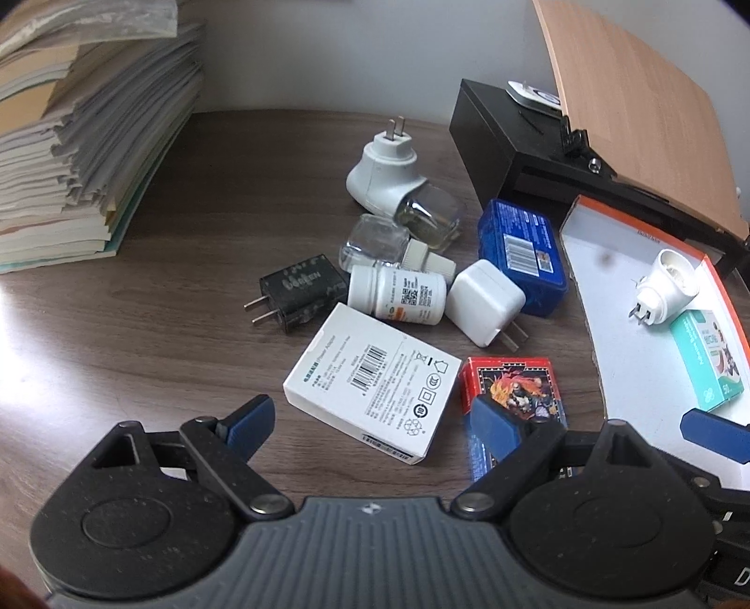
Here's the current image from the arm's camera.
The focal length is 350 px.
Operator: In relation to the black charger at column 300, row 291, is the white plug adapter at column 666, row 286 right or left in the image?
Robot: Right
Operator: In the image, to move the white adapter box at column 371, row 389 to the blue tin at column 521, row 253, is the direction down or up?
Robot: Up
Operator: Getting the orange-rimmed tray at column 610, row 366 to the white cube charger at column 485, row 302 means moving it which way on screen, right or left?
Robot: Left
